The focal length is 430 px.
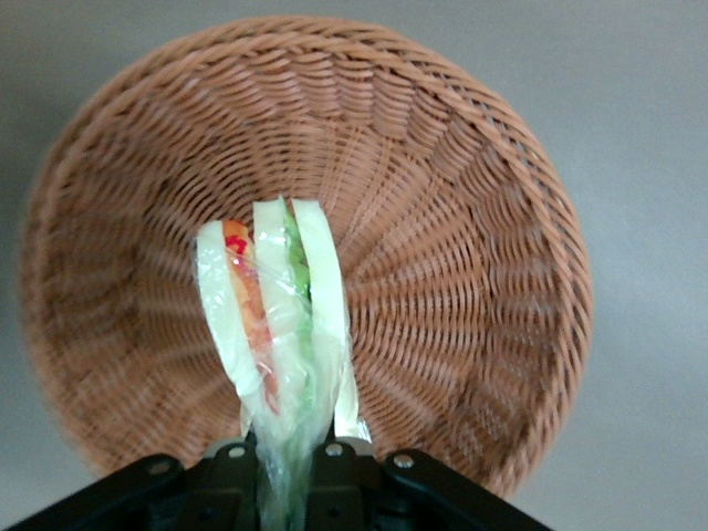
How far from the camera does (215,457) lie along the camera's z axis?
114mm

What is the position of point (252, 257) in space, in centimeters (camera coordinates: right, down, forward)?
(-3.7, -0.5, 15.4)

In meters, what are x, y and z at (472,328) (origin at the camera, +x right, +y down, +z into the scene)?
(0.069, 0.034, 0.256)

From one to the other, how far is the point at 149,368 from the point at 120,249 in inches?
3.07

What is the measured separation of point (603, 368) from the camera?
0.273 meters

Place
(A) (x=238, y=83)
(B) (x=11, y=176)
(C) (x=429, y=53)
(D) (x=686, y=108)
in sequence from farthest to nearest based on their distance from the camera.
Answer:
(B) (x=11, y=176)
(D) (x=686, y=108)
(A) (x=238, y=83)
(C) (x=429, y=53)

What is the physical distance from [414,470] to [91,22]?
287 mm

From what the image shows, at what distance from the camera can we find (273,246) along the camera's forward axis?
0.157 metres

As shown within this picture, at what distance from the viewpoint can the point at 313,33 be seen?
18.8 centimetres

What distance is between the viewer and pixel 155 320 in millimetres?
264

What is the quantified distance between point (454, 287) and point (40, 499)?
0.335 m

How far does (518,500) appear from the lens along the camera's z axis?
0.970 feet

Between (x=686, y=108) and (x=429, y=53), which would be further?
(x=686, y=108)

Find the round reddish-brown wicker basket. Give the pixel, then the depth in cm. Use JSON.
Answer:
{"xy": [465, 221], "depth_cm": 24.2}

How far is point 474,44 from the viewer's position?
0.776 ft

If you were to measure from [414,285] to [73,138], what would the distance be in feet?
0.618

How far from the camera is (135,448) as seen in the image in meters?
0.253

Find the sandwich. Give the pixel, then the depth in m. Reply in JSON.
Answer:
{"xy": [278, 321], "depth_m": 0.144}

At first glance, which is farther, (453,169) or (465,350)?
(465,350)
